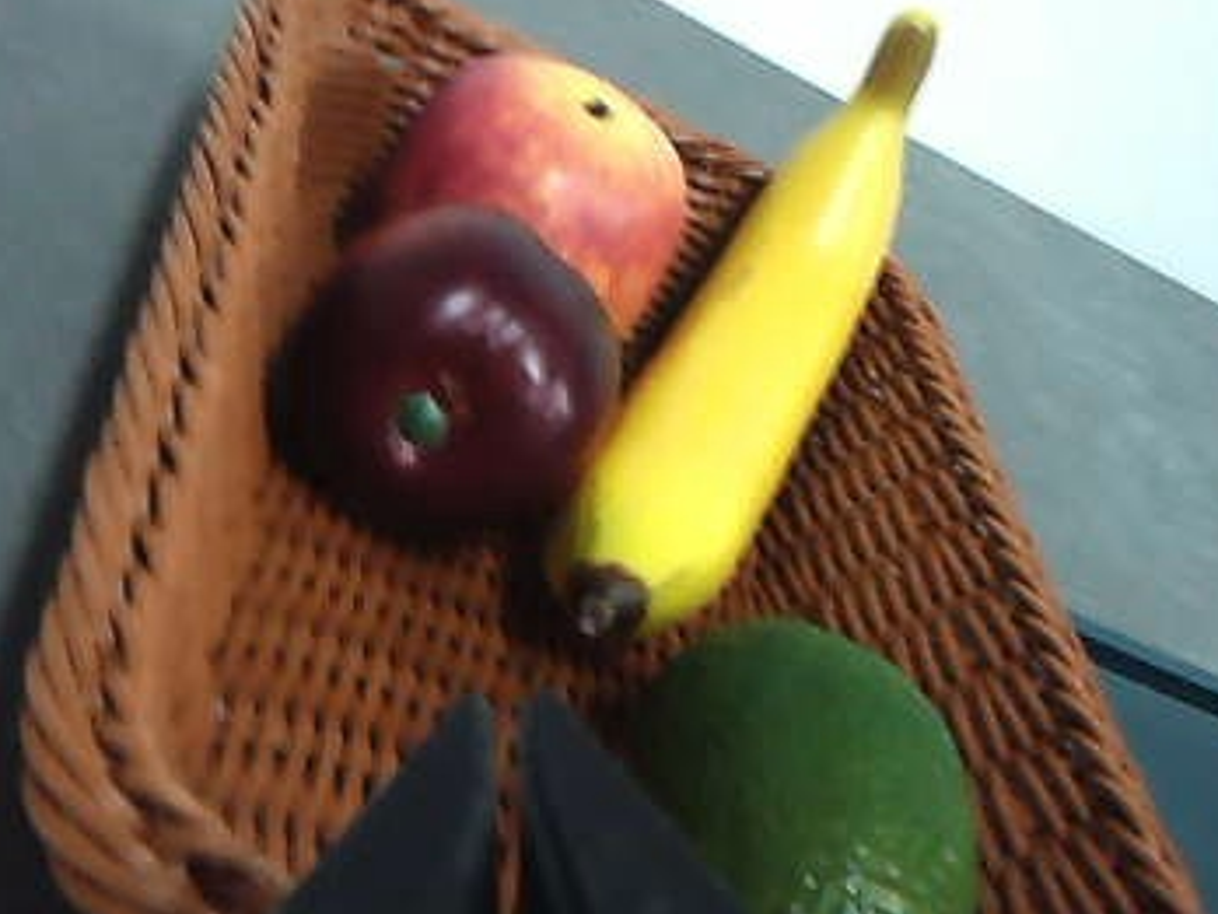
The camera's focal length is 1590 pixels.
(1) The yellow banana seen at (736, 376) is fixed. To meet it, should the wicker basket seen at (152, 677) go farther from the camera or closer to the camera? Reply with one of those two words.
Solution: farther
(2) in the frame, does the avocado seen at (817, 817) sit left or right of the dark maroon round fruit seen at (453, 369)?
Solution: right
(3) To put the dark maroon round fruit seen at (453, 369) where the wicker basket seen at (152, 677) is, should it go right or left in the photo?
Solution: left
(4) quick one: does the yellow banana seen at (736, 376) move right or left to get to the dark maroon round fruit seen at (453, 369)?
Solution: left
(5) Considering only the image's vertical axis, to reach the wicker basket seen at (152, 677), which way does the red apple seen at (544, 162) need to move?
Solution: down
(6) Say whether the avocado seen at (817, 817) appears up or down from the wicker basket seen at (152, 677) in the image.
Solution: down
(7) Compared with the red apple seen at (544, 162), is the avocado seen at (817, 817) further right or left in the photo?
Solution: right
